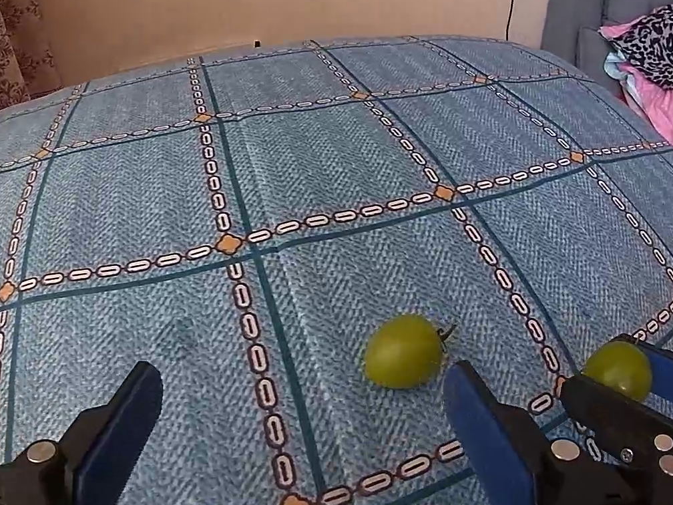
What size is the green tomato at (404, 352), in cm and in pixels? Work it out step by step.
Actual span ≈ 2.8 cm
Edges: (404, 314), (404, 388)
Apparent span = 388 − 314 = 74 px
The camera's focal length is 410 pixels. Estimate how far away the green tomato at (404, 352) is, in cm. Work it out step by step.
Depth = focal length × actual span ÷ apparent span = 410 × 2.8 ÷ 74 = 15.5 cm
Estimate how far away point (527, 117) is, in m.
0.287
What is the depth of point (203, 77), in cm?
34.8
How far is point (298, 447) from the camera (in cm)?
14.1
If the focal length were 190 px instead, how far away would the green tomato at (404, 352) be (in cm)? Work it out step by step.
Depth = focal length × actual span ÷ apparent span = 190 × 2.8 ÷ 74 = 7.2 cm
